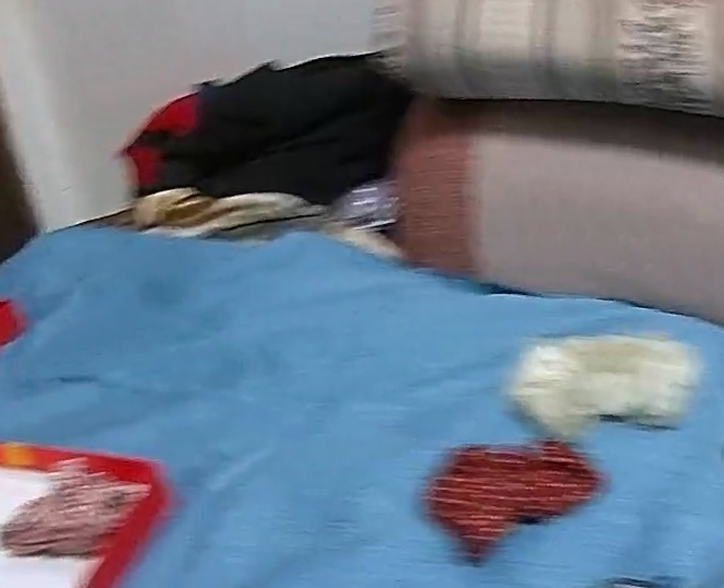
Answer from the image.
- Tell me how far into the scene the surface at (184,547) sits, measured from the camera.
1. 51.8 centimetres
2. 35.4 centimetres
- 2
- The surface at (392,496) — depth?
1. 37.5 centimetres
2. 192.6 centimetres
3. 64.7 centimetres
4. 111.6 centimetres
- 1
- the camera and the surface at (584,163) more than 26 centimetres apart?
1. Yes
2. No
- 1
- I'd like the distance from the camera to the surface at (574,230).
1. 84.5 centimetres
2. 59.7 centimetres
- 2
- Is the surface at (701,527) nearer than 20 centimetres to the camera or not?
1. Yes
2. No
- 2
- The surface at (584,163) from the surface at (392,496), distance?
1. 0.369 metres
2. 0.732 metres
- 1
